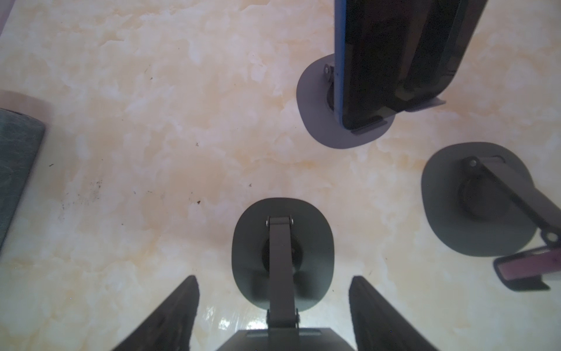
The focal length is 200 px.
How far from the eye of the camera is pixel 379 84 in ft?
0.33

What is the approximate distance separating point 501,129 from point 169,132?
0.927 feet

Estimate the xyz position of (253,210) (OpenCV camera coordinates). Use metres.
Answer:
(-0.016, 0.028, 0.165)

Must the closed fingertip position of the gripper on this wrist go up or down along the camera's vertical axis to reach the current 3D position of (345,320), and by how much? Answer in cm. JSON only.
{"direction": "down", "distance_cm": 5.2}

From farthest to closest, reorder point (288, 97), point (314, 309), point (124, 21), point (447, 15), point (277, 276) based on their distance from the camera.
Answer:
1. point (124, 21)
2. point (288, 97)
3. point (314, 309)
4. point (277, 276)
5. point (447, 15)

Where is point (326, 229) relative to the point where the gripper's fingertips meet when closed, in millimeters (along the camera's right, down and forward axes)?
(44, -10, 64)

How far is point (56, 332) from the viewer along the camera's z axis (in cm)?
16.4

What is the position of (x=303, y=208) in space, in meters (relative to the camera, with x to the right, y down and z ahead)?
(0.025, 0.026, 0.162)

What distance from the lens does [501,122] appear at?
0.16m

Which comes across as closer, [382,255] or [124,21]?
[382,255]

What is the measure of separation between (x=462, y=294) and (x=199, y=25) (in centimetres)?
31.3

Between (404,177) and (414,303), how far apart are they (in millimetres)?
89

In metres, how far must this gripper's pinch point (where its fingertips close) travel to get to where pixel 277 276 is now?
0.03

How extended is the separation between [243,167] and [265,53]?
10.3 cm

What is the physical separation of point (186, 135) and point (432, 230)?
0.22 m

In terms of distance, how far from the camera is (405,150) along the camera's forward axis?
6.41 inches

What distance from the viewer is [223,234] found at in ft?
0.54

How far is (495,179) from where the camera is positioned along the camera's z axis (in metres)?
0.13

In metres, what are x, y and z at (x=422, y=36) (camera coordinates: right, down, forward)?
(0.068, -0.059, 0.088)

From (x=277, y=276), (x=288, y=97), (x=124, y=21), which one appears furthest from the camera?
(x=124, y=21)

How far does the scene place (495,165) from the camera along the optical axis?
0.14 m

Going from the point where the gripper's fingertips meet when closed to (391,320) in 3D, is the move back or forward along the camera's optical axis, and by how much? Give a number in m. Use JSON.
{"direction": "back", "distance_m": 0.029}

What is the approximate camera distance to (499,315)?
141 mm

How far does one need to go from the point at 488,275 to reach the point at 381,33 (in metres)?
0.18

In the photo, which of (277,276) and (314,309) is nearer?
(277,276)

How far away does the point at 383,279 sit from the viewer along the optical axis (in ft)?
0.49

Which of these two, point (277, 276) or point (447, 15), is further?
point (277, 276)
